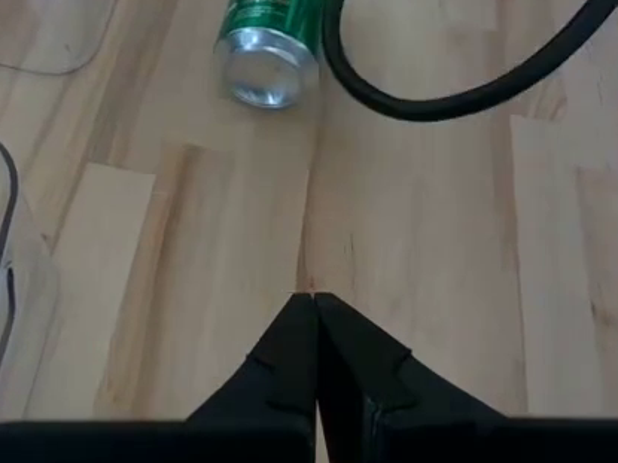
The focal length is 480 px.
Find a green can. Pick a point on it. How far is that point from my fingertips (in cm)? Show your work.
Where the fingertips would meet: pixel (307, 316), depth ≈ 11.0 cm
Green can: pixel (270, 33), depth ≈ 26.9 cm
Forward = object depth − fingertip depth = 26.9 − 11.0 = 15.9 cm
Right of the fingertips ≈ -0.6 cm
Down from the fingertips ≈ -13.0 cm
Straight-line distance = √(forward² + right² + down²) = √(15.9² + (-0.6)² + (-13.0)²) = 20.5 cm
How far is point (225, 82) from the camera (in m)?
0.302
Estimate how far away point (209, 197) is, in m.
0.292
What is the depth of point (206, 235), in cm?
28.3
